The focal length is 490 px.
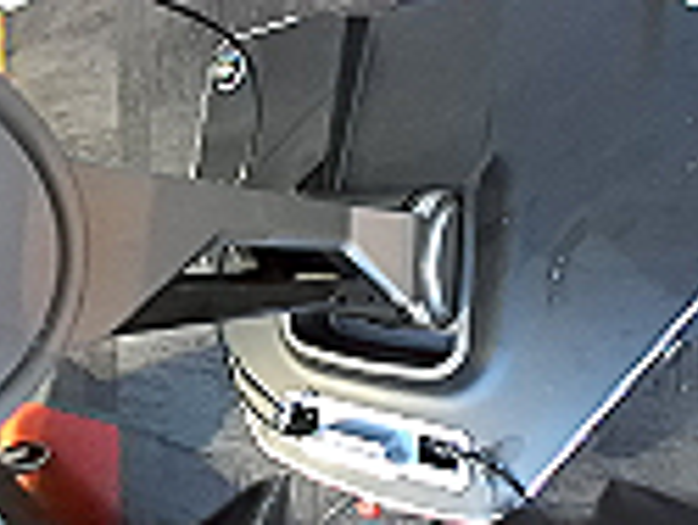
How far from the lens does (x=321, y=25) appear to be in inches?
23.92

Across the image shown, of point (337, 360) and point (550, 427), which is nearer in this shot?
point (550, 427)

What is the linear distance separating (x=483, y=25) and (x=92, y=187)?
484mm

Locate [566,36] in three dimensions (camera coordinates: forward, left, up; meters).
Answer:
(0.447, -0.202, 0.210)

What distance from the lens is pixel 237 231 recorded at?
25.3cm

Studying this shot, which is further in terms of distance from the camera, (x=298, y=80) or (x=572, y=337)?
(x=298, y=80)

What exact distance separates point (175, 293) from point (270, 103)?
452 millimetres

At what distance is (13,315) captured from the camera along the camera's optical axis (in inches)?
6.69

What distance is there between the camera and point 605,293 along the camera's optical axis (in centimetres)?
40.2

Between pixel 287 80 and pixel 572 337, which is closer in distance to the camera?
pixel 572 337

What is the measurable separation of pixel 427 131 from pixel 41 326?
449 mm

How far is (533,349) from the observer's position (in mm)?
427

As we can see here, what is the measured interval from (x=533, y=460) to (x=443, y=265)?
0.187 meters

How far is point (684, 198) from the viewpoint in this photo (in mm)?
381

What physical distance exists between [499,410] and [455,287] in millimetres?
119

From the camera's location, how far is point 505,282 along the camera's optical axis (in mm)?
447

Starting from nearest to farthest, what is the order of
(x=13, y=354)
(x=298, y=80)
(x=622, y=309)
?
1. (x=13, y=354)
2. (x=622, y=309)
3. (x=298, y=80)

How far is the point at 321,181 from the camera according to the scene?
1.886 feet

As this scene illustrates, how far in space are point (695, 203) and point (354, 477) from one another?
1.302ft

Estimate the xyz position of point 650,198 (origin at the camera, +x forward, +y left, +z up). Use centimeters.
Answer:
(39.3, -24.8, 5.3)

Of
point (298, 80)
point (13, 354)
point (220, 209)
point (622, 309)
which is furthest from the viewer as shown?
point (298, 80)

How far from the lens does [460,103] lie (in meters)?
0.528

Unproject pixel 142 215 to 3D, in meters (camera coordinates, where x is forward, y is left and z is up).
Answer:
(0.209, 0.088, 0.020)
